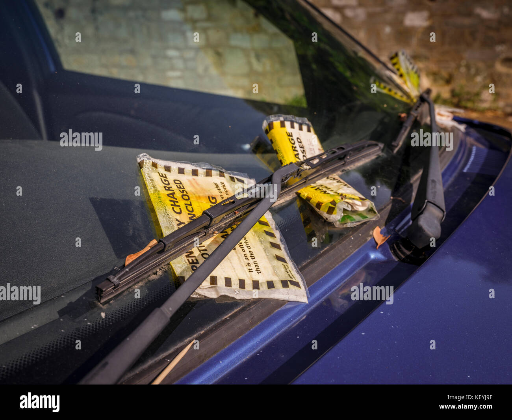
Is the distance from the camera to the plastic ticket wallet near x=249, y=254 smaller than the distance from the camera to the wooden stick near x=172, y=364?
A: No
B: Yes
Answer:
A: No
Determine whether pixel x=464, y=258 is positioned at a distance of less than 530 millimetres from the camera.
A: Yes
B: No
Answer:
B: No
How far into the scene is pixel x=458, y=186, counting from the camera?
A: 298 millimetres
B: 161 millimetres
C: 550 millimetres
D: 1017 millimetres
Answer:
D: 1017 millimetres
